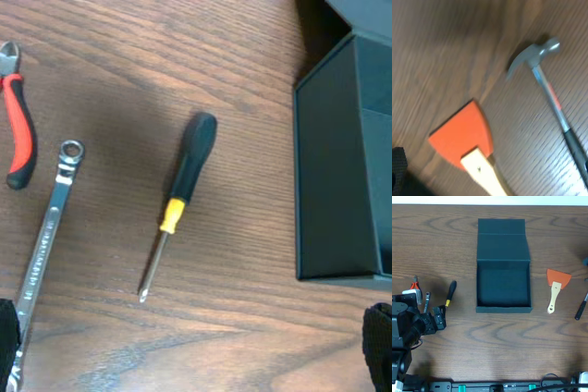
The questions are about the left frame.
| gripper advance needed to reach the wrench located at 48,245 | 0.118 meters |
